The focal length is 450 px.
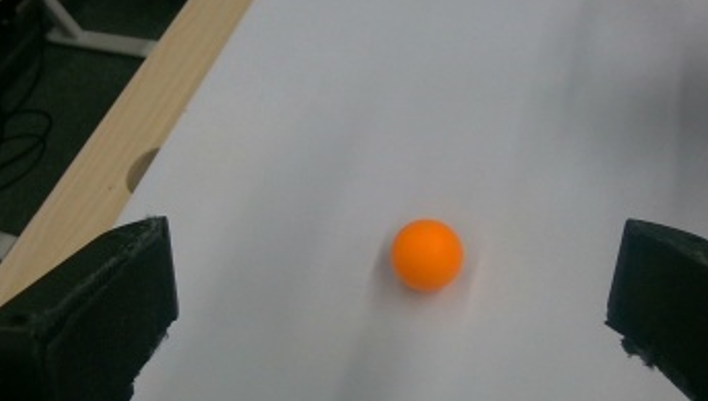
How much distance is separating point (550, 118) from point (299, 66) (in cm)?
20.0

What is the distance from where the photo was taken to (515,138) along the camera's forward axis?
30.8 cm

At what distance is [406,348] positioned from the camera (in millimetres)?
253

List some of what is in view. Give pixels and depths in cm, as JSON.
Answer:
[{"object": "ball", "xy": [429, 256], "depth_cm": 23.8}]

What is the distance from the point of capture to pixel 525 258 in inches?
10.52

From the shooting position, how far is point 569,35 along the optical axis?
343mm

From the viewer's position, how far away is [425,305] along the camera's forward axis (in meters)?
0.26

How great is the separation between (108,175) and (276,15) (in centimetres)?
20.5

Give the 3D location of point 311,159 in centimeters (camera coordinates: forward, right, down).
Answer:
(32.6, -3.1, -3.0)

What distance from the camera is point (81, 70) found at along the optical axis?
58.23 inches

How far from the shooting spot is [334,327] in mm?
264

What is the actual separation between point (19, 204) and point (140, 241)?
1.48 meters

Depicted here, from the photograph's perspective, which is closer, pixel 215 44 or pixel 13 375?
pixel 13 375

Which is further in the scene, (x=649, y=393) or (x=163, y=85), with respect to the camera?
(x=163, y=85)

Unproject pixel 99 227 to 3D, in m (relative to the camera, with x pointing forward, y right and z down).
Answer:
(0.350, -0.201, 0.021)

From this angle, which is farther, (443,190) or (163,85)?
(163,85)

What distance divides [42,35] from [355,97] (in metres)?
1.77

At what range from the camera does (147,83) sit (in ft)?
1.40
